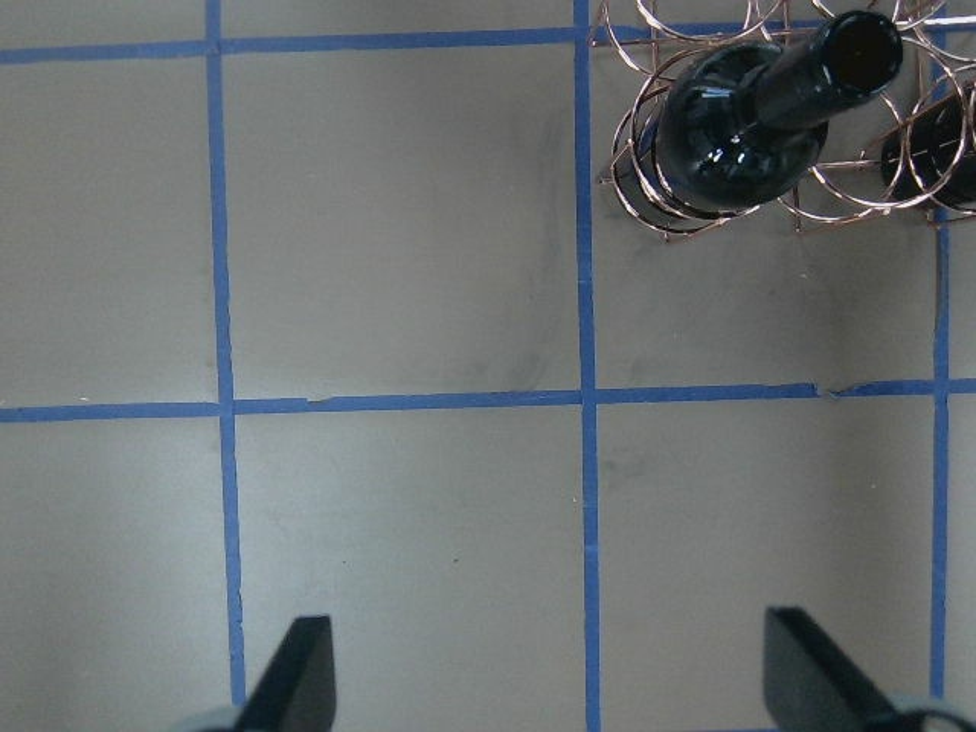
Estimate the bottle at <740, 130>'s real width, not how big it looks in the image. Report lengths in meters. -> ~0.060 meters
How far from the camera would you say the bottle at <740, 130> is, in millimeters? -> ~285 millimeters
